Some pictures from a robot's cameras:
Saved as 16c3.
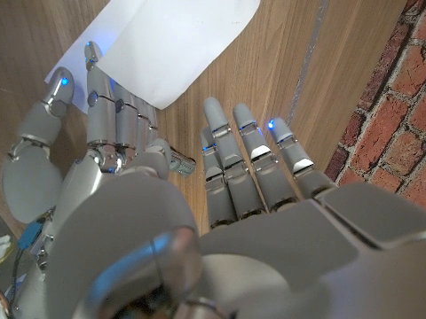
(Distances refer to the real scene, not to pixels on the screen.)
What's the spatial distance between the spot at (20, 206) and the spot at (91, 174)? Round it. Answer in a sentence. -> A straight line from the spot at (20, 206) to the spot at (91, 174) would be 0.06 m long.
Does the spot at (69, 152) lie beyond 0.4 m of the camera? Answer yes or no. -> no
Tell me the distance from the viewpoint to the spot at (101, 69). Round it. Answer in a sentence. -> The spot at (101, 69) has a depth from the camera of 0.18 m.
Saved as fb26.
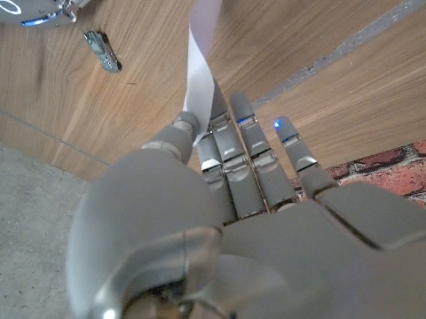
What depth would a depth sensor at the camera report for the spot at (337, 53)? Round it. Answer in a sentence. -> The spot at (337, 53) is at a depth of 0.29 m.
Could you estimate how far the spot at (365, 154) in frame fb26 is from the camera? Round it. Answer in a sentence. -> From the lens, the spot at (365, 154) in frame fb26 is about 0.44 m away.
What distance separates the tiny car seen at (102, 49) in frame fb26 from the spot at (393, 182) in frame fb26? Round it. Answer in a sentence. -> The vector from the tiny car seen at (102, 49) in frame fb26 to the spot at (393, 182) in frame fb26 has a length of 0.58 m.
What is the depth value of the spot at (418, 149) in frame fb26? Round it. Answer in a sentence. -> Measured from the camera, the spot at (418, 149) in frame fb26 is 0.38 m away.
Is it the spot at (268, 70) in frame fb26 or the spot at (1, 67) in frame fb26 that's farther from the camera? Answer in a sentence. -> Comparing the spot at (1, 67) in frame fb26 and the spot at (268, 70) in frame fb26, the more distant object is the spot at (1, 67) in frame fb26.
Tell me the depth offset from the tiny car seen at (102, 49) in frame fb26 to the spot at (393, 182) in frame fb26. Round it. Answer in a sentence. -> The depth offset of the spot at (393, 182) in frame fb26 relative to the tiny car seen at (102, 49) in frame fb26 is 0.05 m.
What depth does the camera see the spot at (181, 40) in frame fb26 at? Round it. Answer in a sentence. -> The camera's distance to the spot at (181, 40) in frame fb26 comes out to 0.32 m.
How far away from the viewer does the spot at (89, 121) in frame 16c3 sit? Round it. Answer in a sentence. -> Seen from the camera, the spot at (89, 121) in frame 16c3 lies at a depth of 0.17 m.
